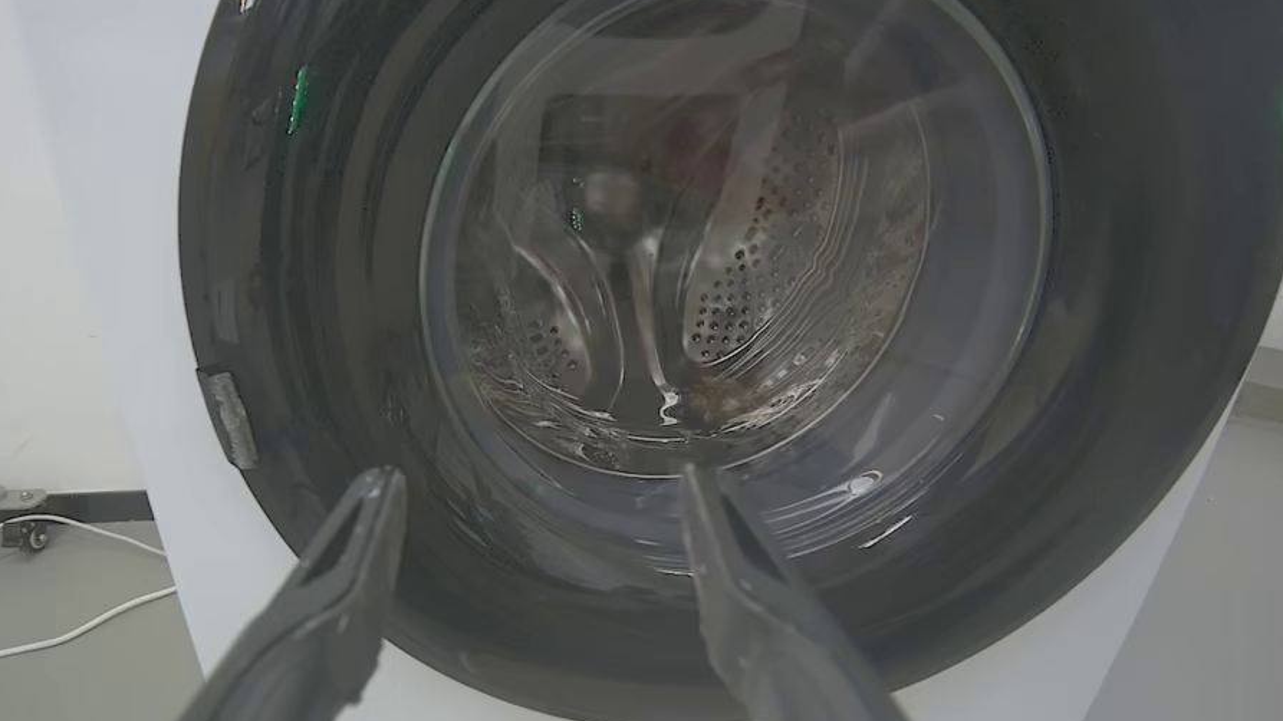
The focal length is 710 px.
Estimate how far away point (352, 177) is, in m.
0.288
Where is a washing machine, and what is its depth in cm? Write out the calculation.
Position in the image: (558, 221)
Edges: (127, 415), (1221, 415)
Apparent size = 1221 − 127 = 1094 px
True size ≈ 53.5 cm
Distance = focal length × true size / apparent size = 710 × 53.5 / 1094 = 34.7 cm
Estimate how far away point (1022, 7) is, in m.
0.268
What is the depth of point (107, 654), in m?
0.810
